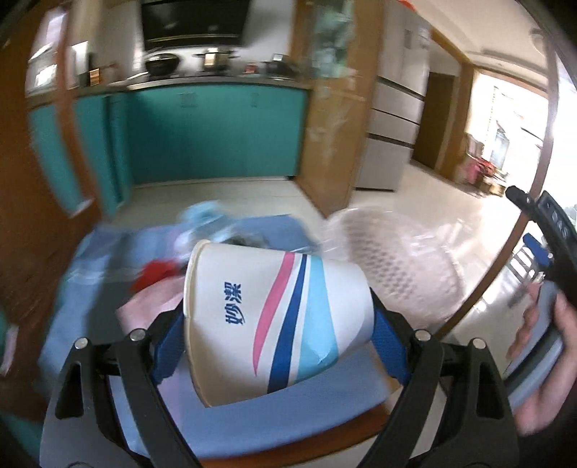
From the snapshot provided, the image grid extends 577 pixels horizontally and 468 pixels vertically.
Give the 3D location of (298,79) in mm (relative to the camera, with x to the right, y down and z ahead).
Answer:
(156, -1226, 1468)

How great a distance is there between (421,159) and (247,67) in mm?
3637

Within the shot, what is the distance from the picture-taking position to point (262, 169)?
1.641 metres

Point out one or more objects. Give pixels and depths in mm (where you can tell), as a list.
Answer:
- red scrap (155,274): 254 mm
- pink plastic basket (390,259): 470 mm
- blue cloth (271,425)
- white paper cup (274,317): 91 mm
- pink wrapper (144,310): 192 mm

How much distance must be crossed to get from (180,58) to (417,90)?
192.8cm

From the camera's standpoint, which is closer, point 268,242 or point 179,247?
point 179,247

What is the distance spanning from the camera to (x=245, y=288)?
0.096 m

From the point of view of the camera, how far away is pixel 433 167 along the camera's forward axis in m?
3.291

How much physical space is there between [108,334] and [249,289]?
0.259m

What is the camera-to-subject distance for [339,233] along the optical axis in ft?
1.284

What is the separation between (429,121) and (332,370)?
460.7 cm

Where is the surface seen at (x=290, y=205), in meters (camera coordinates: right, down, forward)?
(0.073, -0.171, 1.448)

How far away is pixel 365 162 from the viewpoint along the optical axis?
65.19 inches

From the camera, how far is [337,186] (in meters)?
1.204

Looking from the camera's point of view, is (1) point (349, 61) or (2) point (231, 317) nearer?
(2) point (231, 317)

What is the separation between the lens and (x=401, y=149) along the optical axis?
5.462ft

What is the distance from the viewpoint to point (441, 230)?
1.486 meters

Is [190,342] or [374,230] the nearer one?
[190,342]
